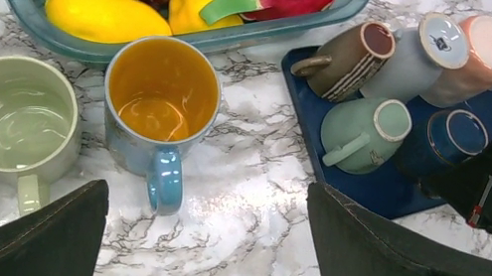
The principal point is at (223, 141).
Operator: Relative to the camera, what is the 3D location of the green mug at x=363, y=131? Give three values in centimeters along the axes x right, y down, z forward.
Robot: (14.0, -1.0, 38.8)
